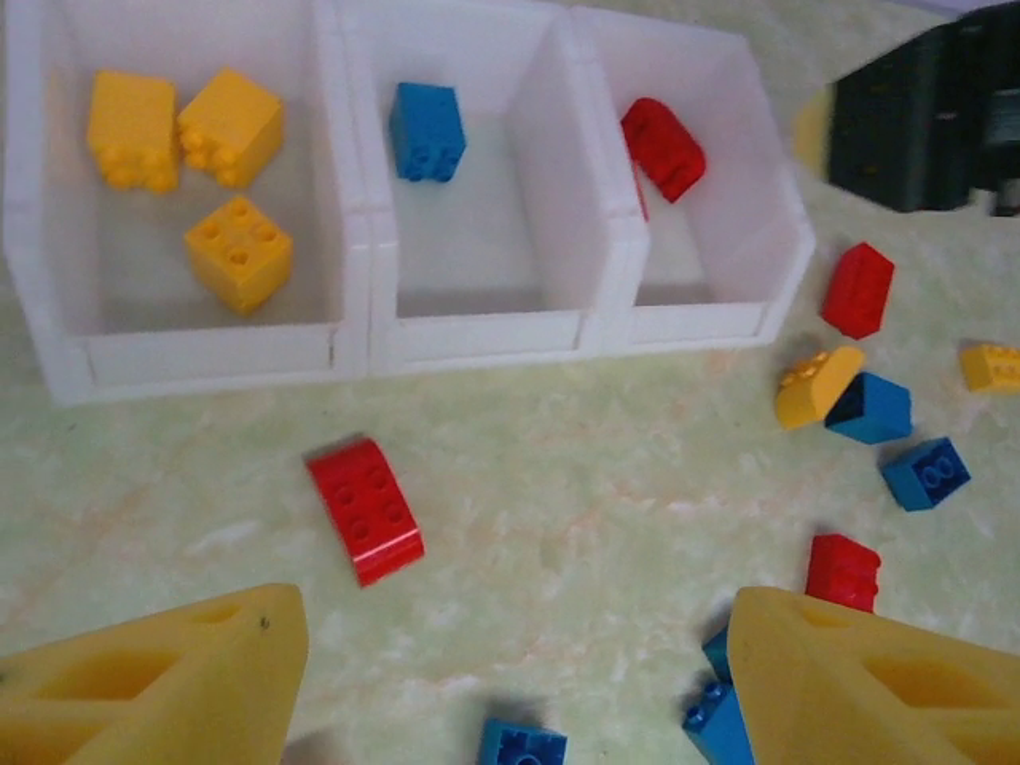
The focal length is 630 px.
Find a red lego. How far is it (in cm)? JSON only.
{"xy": [365, 510], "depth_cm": 27.6}
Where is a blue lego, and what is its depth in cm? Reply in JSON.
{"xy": [427, 129], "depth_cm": 32.7}
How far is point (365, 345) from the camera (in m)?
0.273
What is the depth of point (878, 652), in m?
0.069
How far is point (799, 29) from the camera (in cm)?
53.3
